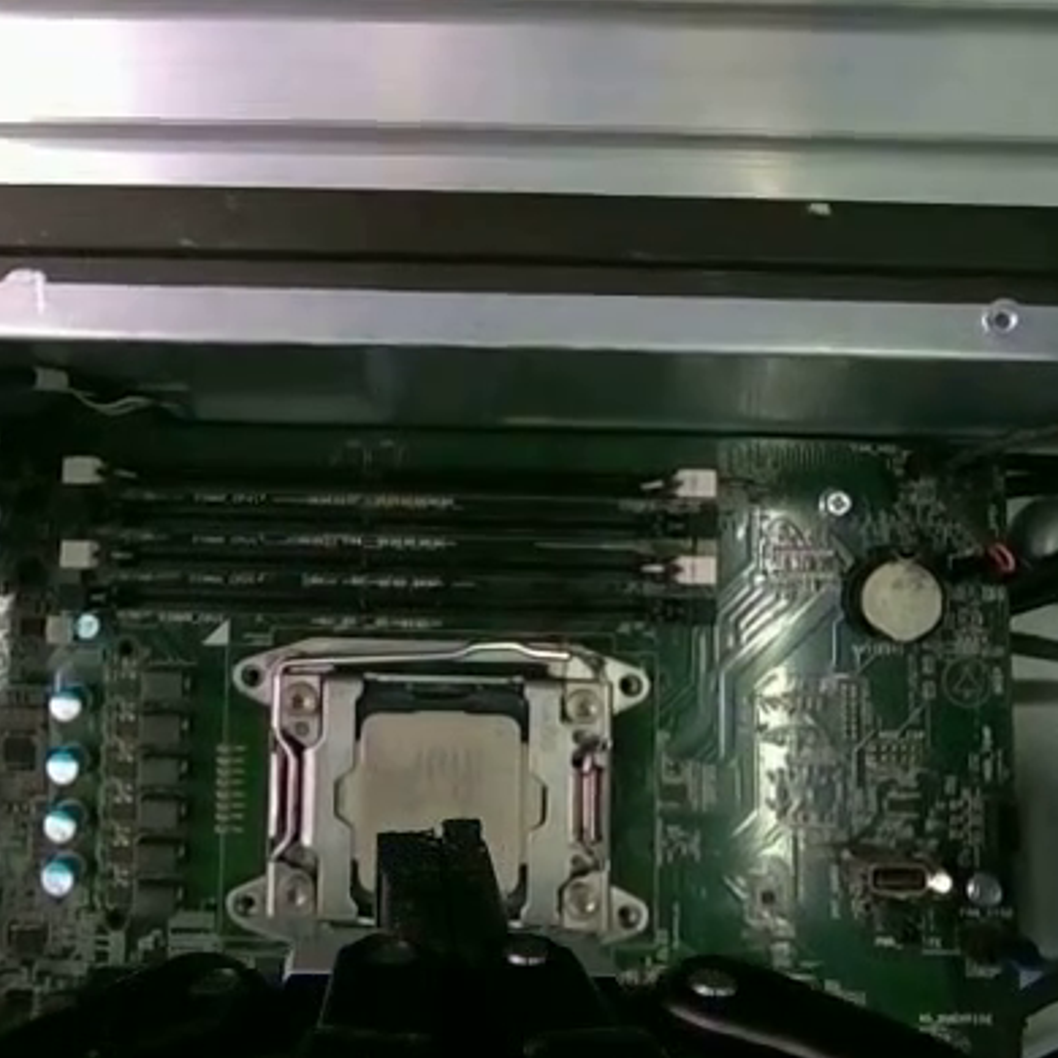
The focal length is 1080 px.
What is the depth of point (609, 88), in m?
0.306
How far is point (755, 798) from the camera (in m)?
0.265
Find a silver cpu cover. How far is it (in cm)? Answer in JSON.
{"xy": [392, 733], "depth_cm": 26.0}
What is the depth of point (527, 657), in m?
0.266
